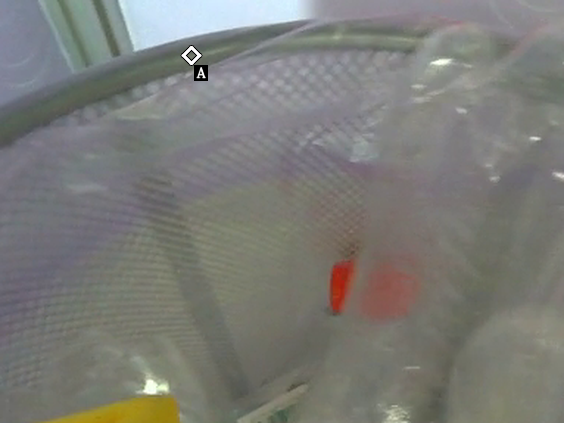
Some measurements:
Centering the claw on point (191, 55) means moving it 4.6 cm left and 3.6 cm up.
